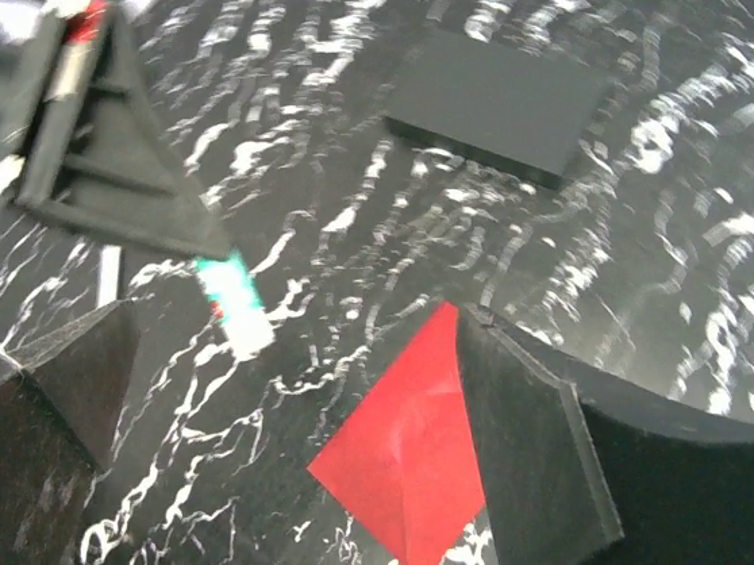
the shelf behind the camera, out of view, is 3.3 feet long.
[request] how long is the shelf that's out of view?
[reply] 3.3 feet
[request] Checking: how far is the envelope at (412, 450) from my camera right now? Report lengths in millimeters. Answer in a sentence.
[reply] The z-distance from the camera to the envelope at (412, 450) is 417 millimeters.
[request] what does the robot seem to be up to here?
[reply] it looks like it's reaching for the red paper item on the table, though the exact task isn't clear.
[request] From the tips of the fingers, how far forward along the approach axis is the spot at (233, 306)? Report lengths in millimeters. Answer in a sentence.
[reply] The approach depth from the fingertips to the spot at (233, 306) is about 65 millimeters.
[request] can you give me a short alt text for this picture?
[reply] a wrist camera view of dark gripper parts over a black marbled surface with a few small items on it.
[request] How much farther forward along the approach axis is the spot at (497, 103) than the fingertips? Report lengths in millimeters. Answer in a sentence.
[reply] In the pointing direction, the distance still to close between the jaws and the spot at (497, 103) is 313 millimeters.
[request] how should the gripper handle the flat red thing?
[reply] grip it gently by an edge, since it looks like thin paper that could crease or tear.
